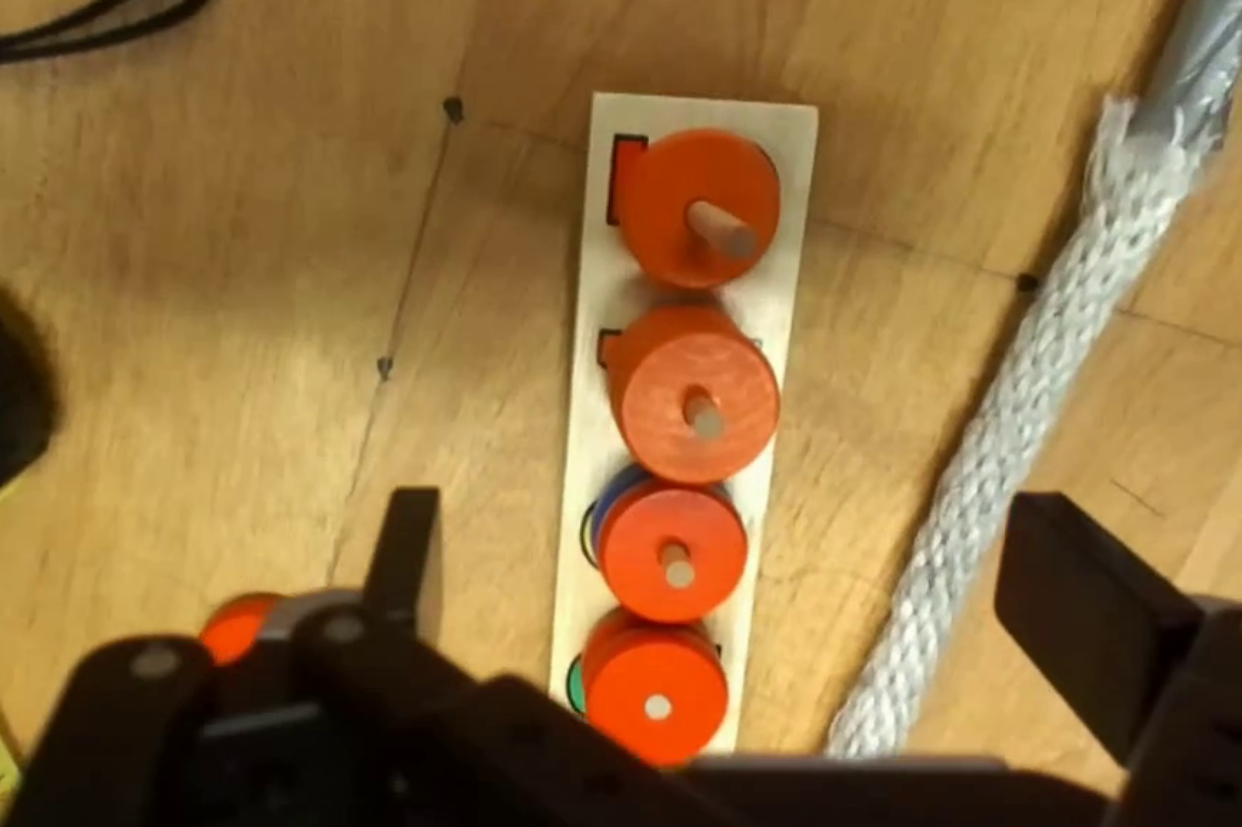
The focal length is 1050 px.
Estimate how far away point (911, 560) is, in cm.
28.4
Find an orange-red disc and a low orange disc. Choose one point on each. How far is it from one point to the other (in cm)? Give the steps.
Orange-red disc: pixel (673, 536), depth ≈ 25.1 cm
Low orange disc: pixel (692, 386), depth ≈ 23.1 cm
Offset across the image ≈ 3.6 cm
Depth offset = 25.1 − 23.1 = 2.0 cm
Total distance = √(offset across the image² + depth offset²) = √(3.6² + 2.0²) = 4.1 cm
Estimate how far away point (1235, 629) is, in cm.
11.6
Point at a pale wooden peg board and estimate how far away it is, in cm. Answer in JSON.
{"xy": [616, 293], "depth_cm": 26.2}
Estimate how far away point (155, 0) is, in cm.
24.7
